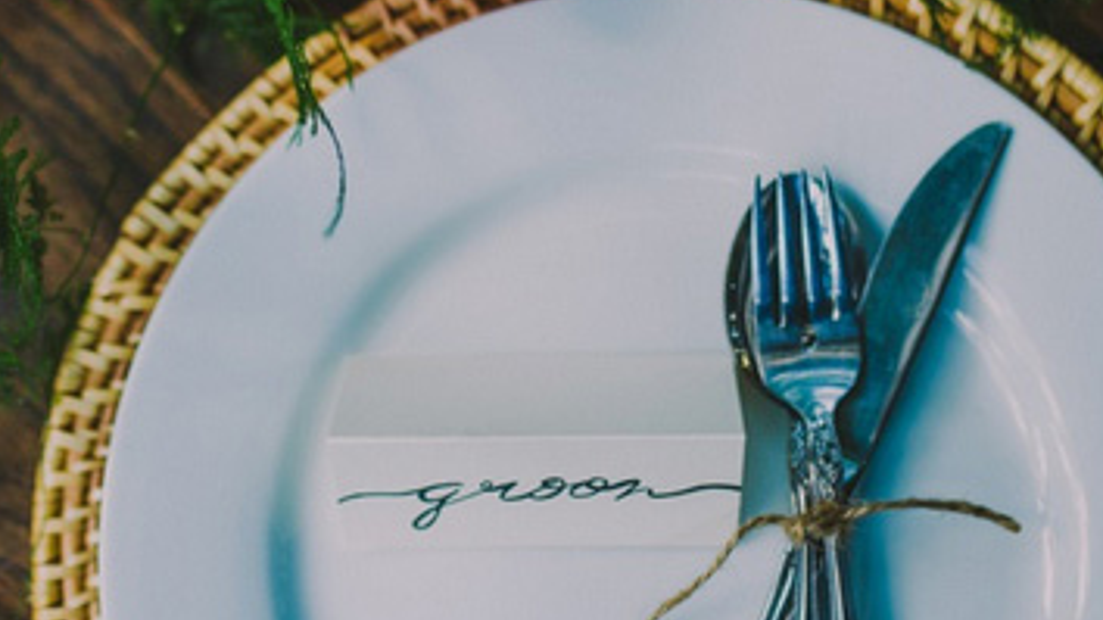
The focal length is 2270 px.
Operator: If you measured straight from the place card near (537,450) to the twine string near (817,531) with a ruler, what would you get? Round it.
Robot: It comes to 3 in.
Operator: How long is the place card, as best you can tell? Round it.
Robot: Around 4 in long.
